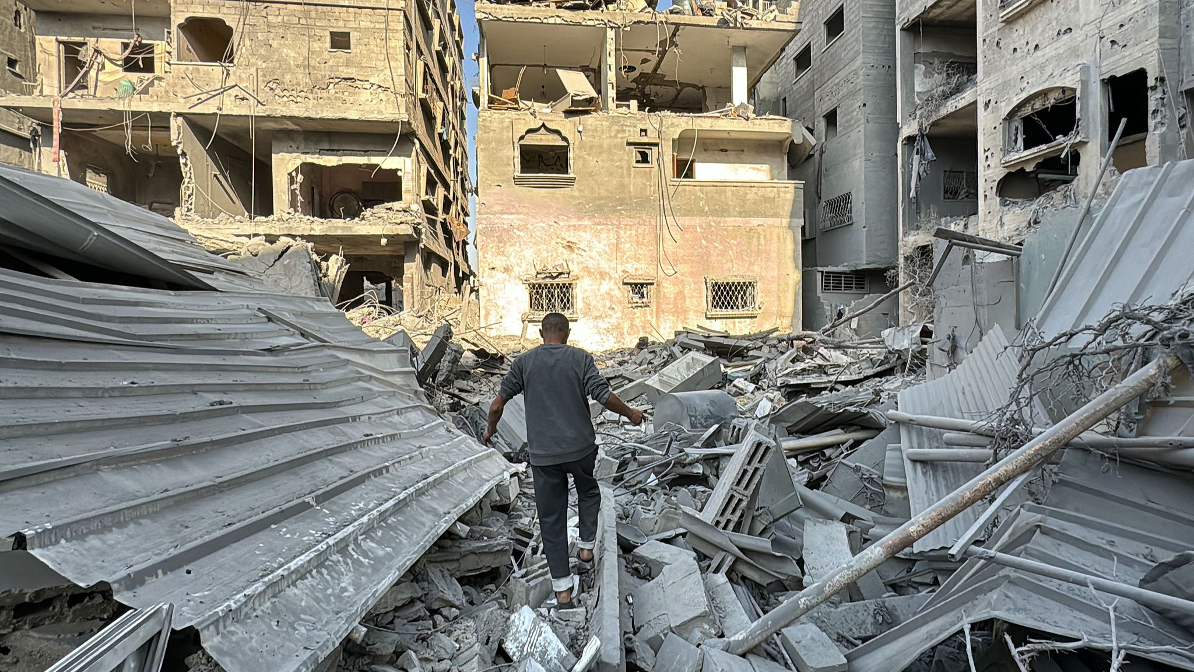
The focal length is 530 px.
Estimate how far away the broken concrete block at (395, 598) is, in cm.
257.2
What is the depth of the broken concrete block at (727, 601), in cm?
296.5
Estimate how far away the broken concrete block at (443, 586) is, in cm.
287.9
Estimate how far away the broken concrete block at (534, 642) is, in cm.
240.6
